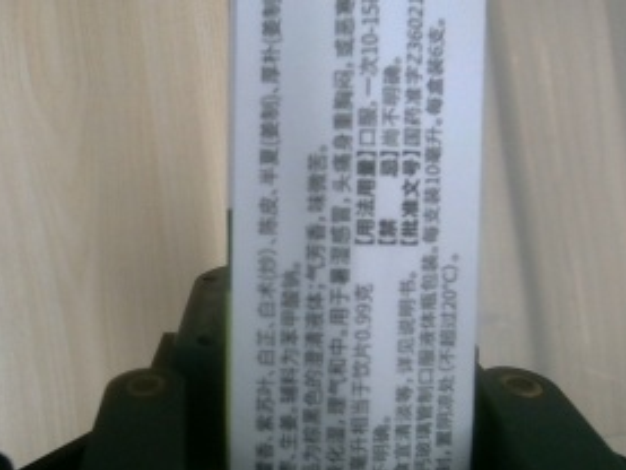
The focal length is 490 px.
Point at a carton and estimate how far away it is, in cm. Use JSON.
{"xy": [355, 204], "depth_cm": 6.1}
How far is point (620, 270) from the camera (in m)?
0.28
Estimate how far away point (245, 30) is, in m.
0.06
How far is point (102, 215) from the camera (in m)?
0.26
